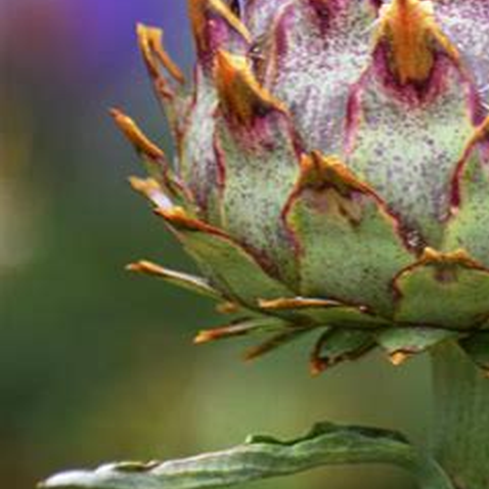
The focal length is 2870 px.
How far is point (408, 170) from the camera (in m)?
0.33
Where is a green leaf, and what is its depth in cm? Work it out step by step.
Location: (262, 465)
Edge pixels: (41, 485), (434, 461)
Size in the image = sqrt((434 - 41)**2 + (485 - 461)**2) = 394 px
Real size ~ 4.5 cm
Depth = focal length * real size / size in the image = 2870 * 4.5 / 394 = 32.8 cm
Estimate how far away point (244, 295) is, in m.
0.34
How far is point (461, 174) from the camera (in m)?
0.33
